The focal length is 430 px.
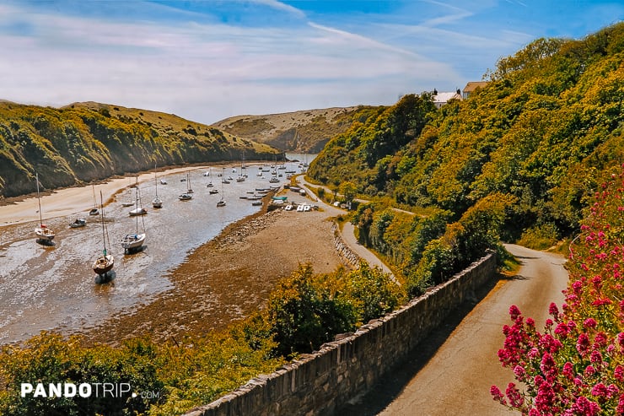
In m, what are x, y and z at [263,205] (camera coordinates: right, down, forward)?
(-8.74, -0.46, 78.19)

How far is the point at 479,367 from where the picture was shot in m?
11.0

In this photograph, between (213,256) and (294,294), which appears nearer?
(294,294)

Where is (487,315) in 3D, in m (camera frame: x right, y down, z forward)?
(5.98, 3.64, 14.77)

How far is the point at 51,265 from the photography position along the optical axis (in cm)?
3791

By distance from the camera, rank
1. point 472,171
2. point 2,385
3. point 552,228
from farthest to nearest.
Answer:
point 472,171 > point 552,228 > point 2,385

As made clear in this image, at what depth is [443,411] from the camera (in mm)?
9125

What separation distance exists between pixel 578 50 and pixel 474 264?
4207 centimetres

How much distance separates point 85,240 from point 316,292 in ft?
140

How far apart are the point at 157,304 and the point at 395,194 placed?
30753 mm

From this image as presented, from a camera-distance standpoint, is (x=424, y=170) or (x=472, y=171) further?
(x=424, y=170)

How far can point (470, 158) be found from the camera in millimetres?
40781

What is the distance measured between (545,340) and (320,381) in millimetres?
4436

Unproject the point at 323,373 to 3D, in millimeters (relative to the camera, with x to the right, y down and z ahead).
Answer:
(233, 3383, 8883)

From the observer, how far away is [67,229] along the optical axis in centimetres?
5191

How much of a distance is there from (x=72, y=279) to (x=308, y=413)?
105 feet

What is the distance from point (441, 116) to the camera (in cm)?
6244

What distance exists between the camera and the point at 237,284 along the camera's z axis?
34.0m

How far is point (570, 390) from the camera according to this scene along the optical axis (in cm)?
551

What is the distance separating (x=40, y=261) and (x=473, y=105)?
5028 centimetres

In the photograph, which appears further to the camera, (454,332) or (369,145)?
(369,145)

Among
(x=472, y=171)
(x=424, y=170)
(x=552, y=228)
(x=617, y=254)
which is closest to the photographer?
(x=617, y=254)

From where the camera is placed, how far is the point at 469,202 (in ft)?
121
